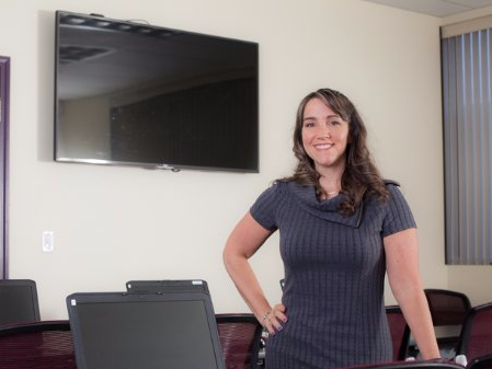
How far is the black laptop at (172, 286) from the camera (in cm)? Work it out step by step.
Opposite edges: (125, 287), (208, 286)
Physical span ≈ 36.1 cm
Apparent span = √((208 − 125)² + (287 − 286)²) = 83 px
Focal length ≈ 880 px
Depth = focal length × physical span ÷ apparent span = 880 × 36.1 ÷ 83 = 382.7 cm
